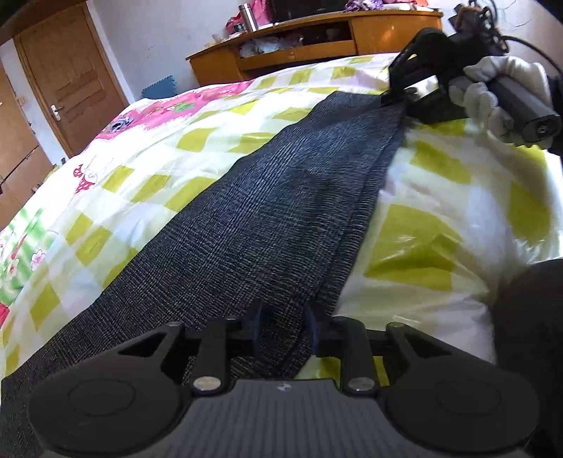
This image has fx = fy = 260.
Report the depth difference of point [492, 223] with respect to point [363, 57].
-34.9 cm
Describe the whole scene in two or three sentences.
A dark garment lies stretched across a bed with a yellow-green and white checked cover that has pink patterned parts. A black gripper is at the bottom of the view, and another robot gripper is at the top right, by the far end of the garment. Behind the bed are a brown door, a pale wall and a piece of wooden furniture.
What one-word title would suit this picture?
Trousers
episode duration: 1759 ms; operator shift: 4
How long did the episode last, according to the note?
1759 ms
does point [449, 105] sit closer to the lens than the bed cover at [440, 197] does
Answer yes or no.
No
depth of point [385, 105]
28.3 cm
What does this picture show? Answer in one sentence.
A robot gripper is at work over a dark garment, which looks like a pair of trousers, laid out on a checked bed cover.
